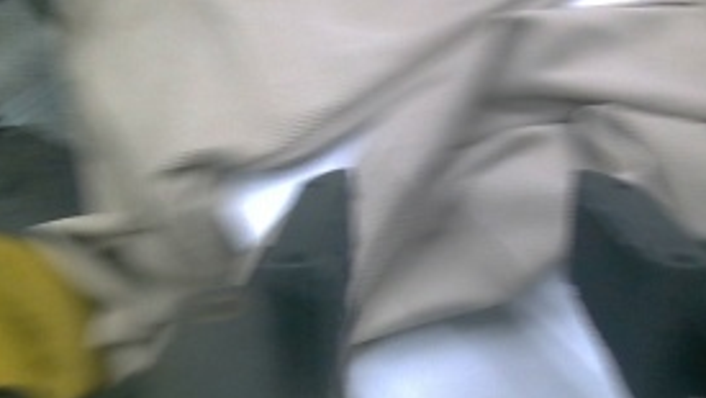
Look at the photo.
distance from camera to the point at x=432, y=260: 4.9 in.
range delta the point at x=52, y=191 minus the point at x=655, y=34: 5.3 in.
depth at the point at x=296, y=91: 7.5 in.
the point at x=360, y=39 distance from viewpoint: 7.8 in.
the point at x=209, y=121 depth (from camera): 7.5 in.
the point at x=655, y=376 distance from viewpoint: 2.5 in.
